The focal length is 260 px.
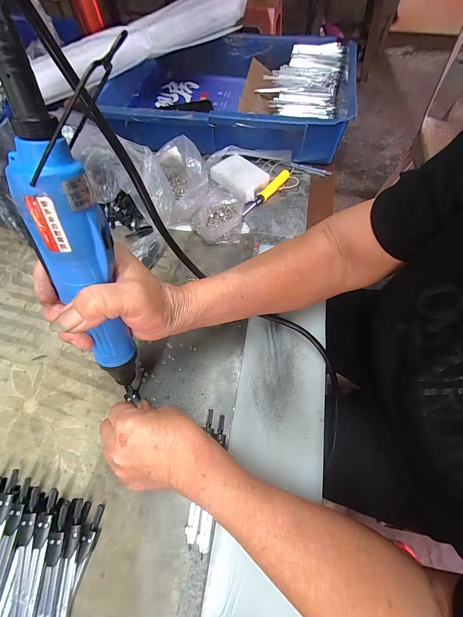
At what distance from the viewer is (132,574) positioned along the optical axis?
23.2 cm

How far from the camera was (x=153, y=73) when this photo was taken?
0.548 meters

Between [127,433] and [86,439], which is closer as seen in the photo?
[127,433]

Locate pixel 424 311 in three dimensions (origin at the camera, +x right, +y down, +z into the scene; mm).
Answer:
(168, 3, 230)

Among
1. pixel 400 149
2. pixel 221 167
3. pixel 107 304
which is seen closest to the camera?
pixel 107 304

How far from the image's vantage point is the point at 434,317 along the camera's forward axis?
22.1 centimetres

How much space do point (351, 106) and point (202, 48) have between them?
31.0 centimetres

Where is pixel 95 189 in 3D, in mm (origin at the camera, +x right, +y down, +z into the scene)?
(-212, -186, 412)

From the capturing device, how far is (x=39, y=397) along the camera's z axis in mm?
304

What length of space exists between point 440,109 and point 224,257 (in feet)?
6.859

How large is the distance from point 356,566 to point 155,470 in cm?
15.6

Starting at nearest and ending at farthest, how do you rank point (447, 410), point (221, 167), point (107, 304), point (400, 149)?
point (107, 304) < point (447, 410) < point (221, 167) < point (400, 149)

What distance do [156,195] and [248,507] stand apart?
1.241 ft

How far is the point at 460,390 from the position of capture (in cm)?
20.0

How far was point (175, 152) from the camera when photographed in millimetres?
416

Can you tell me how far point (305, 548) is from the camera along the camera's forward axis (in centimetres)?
18.3

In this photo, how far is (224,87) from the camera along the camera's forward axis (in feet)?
1.827

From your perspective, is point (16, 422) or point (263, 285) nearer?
point (263, 285)

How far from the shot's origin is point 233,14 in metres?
0.482

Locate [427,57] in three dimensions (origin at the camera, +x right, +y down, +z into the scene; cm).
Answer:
(110.9, -142.4, 149.5)

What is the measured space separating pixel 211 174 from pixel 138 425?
0.375m

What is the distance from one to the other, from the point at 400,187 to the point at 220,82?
0.538 meters

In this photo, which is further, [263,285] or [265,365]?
[265,365]
